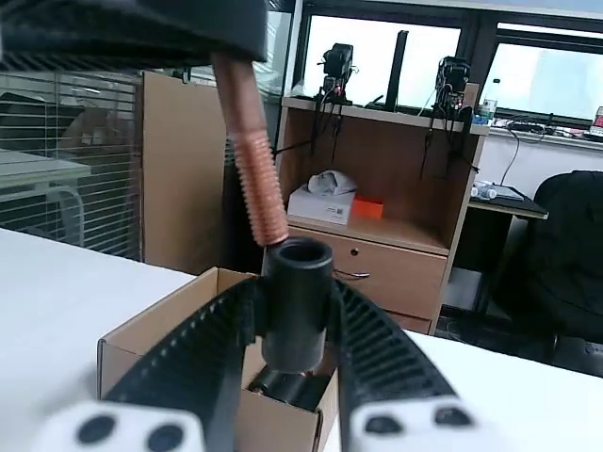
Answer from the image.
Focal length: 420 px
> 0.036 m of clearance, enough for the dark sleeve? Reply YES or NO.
YES
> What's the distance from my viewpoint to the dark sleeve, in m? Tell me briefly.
The dark sleeve appears at a camera distance of 0.124 m.
